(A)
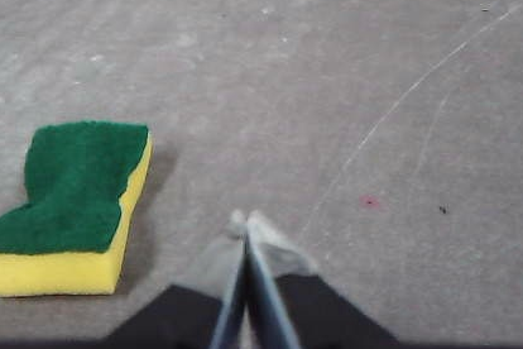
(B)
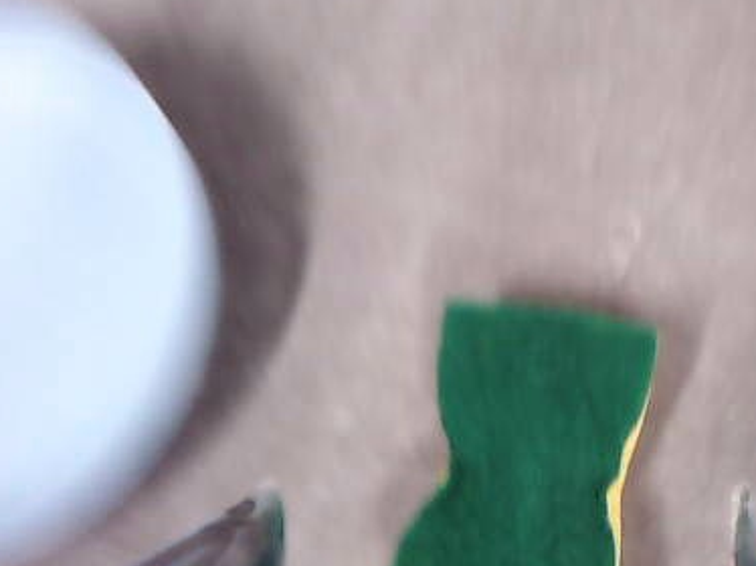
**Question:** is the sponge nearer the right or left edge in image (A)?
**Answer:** Left

